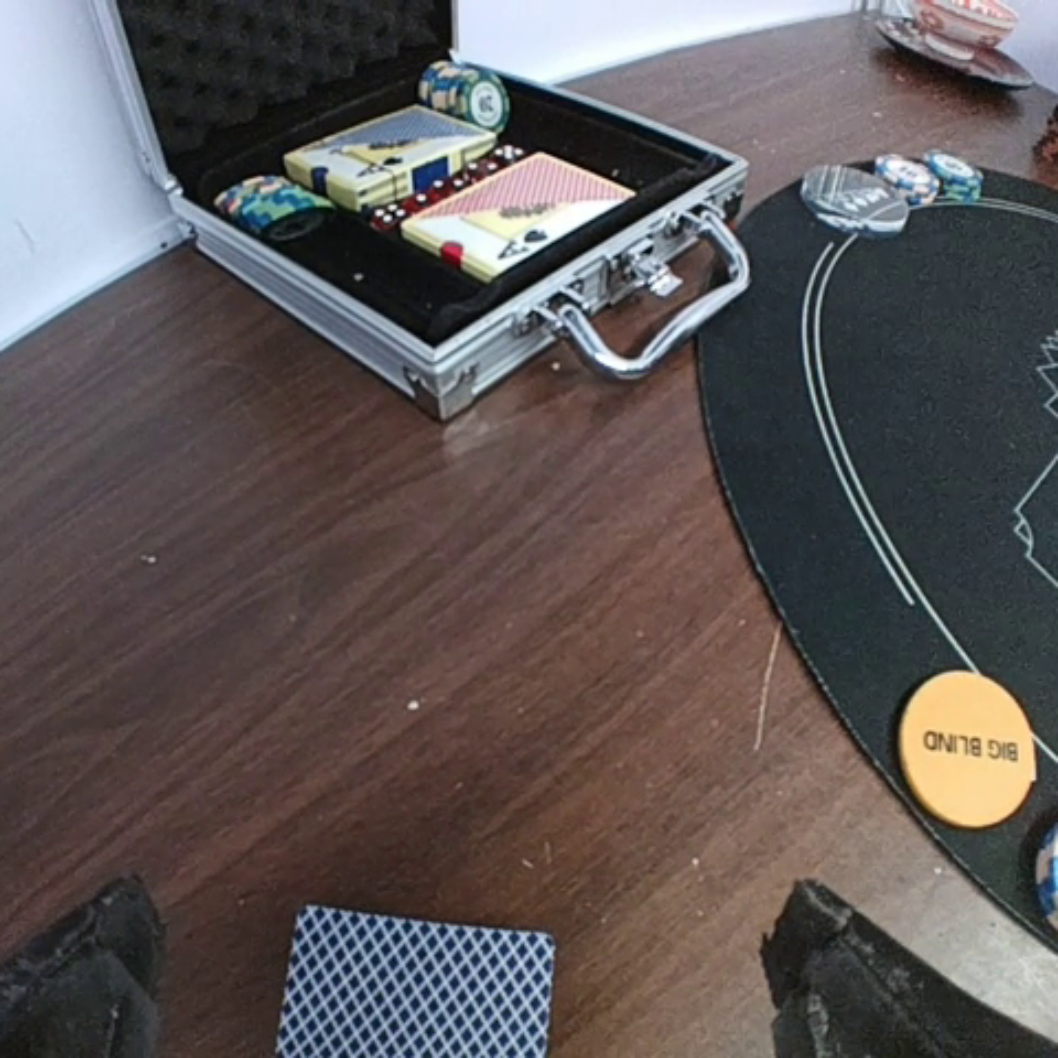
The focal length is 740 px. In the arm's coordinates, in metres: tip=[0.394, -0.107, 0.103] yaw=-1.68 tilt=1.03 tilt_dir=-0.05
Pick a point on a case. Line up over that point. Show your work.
Case: pixel (228, 82)
Going straight down, the gripper lands at: (495, 964)
Offset right in the picture: about -0.121 m
Offset up in the picture: about 0.367 m
Picture right, in the arm's axes = (cos(yaw), sin(yaw)) = (cos(-1.68), sin(-1.68)) = (-0.109, -0.994)
Picture up, in the arm's axes = (-sin(yaw), cos(yaw)) = (0.994, -0.109)
Move = offset right * picture right + offset up * picture up = -0.121 * (-0.109, -0.994) + 0.367 * (0.994, -0.109) = (0.378, 0.080) m
New position = tip + move = (0.394, -0.107) + (0.378, 0.080) = (0.772, -0.027) m
Distance to move = sqrt(0.378^2 + 0.080^2) = 0.386 m
Lined up already (within 0.02 m)? 0.386 >= 0.02, so no
